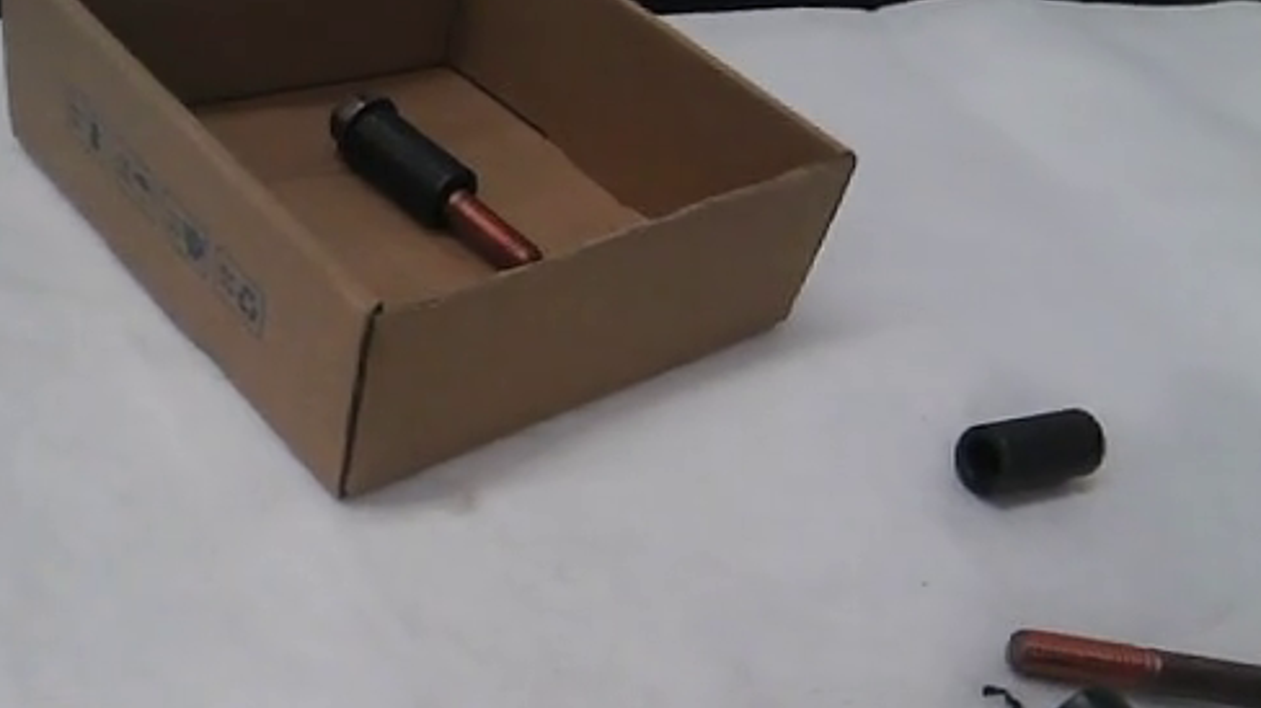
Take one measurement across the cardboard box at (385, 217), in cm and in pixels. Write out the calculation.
True size ≈ 17.9 cm
Edge pixels: (89, 217), (830, 217)
Apparent size = 830 − 89 = 741 px
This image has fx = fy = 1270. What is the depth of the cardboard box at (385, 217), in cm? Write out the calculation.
Distance = focal length × true size ÷ apparent size = 1270 × 17.9 ÷ 741 = 30.7 cm
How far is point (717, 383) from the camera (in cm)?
32.2
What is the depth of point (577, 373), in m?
0.291
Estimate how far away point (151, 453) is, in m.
0.260
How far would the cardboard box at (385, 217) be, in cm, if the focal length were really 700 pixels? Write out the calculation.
Distance = focal length × true size ÷ apparent size = 700 × 17.9 ÷ 741 = 16.9 cm
